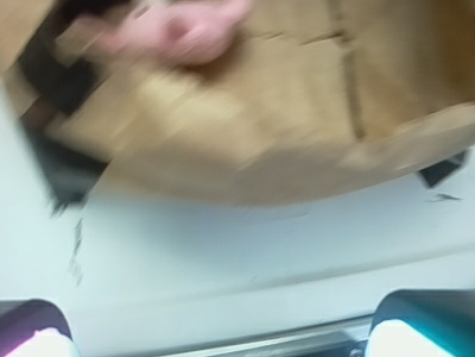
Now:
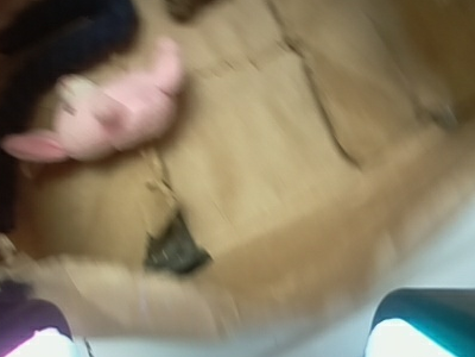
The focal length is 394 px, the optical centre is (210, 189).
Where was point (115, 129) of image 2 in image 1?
[175, 37]
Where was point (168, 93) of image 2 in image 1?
[227, 28]
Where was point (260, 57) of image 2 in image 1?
[309, 37]
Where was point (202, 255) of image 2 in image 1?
hidden
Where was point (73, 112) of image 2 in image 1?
[141, 17]
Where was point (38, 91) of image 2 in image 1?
[115, 1]
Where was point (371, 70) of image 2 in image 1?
[399, 77]
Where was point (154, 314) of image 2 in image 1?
[194, 123]
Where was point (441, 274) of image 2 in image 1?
[414, 267]
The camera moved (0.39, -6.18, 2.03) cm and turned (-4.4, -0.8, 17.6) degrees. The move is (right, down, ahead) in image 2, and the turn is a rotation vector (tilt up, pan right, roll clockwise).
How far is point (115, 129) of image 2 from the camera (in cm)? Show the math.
In image 1: (175, 37)
Lens distortion: small
Corrected for the turn = (175, 37) rotated by (4.4, 0.8, -17.6) degrees = (129, 20)
Parallax in y = 20 − 129 = -109 px
Pixels from centre = 20 − 189 = -169 px
Depth = (focal length × move down − pixels from centre × move ahead) / parallax = (394 × (-6.18) − (-169) × 2.03) / (-109) = (-2434.92 − (-343.07)) / (-109) = -2091.85 / (-109) = 19.2 cm
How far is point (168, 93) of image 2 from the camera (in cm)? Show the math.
In image 1: (227, 28)
Lens distortion: small
Corrected for the turn = (227, 28) rotated by (4.4, 0.8, -17.6) degrees = (177, -6)
Parallax in y = -6 − 93 = -99 px
Pixels from centre = -6 − 189 = -195 px
Depth = (focal length × move down − pixels from centre × move ahead) / parallax = (394 × (-6.18) − (-195) × 2.03) / (-99) = (-2434.92 − (-395.85)) / (-99) = -2039.07 / (-99) = 20.6 cm
